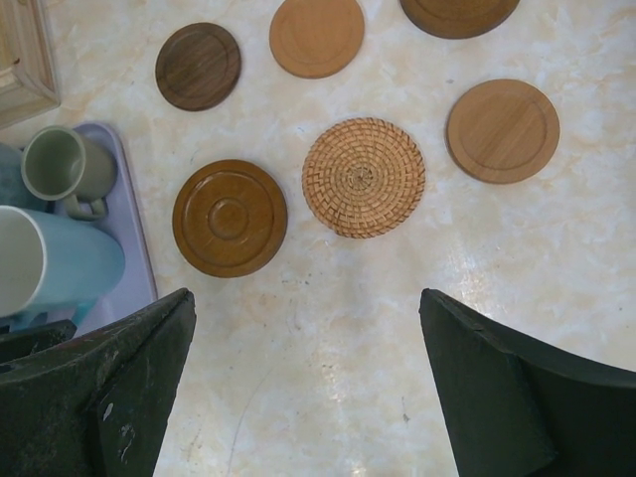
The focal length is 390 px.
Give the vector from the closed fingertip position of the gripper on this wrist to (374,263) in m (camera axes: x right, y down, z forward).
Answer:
(0.053, -0.001, 0.192)

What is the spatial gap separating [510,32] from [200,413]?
0.440 m

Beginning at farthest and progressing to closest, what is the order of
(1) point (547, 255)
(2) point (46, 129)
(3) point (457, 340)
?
(2) point (46, 129)
(1) point (547, 255)
(3) point (457, 340)

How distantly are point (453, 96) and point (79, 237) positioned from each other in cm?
34.2

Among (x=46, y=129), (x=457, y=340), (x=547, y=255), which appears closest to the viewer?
(x=457, y=340)

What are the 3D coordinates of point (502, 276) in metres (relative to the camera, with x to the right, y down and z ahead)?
(0.153, 0.029, 0.321)

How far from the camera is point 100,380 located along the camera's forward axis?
0.083m

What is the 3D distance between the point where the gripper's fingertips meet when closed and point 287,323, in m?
0.209

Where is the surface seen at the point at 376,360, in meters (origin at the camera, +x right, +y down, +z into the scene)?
(0.050, 0.102, 0.334)

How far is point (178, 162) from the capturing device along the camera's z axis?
1.250 feet

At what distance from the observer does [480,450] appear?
96 mm

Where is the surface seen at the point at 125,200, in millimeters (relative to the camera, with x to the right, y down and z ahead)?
(-191, -41, 384)

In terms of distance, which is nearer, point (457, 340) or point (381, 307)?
point (457, 340)

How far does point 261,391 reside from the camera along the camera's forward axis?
0.349 meters

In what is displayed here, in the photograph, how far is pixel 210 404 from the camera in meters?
0.356

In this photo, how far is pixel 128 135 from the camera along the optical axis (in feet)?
1.289

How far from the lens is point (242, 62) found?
37.8cm

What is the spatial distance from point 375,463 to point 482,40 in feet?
1.241

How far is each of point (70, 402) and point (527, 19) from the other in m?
0.414

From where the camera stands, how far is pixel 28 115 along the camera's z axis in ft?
1.345

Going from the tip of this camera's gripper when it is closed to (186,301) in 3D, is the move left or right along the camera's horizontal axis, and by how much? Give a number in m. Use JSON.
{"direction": "left", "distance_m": 0.043}

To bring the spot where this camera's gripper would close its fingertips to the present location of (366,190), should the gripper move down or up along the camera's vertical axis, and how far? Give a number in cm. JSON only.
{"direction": "up", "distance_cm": 6.5}

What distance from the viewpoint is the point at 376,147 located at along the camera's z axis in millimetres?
343

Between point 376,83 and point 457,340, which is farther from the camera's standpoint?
point 376,83

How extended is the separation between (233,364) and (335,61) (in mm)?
293

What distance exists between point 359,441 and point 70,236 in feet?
0.963

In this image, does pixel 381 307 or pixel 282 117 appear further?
pixel 282 117
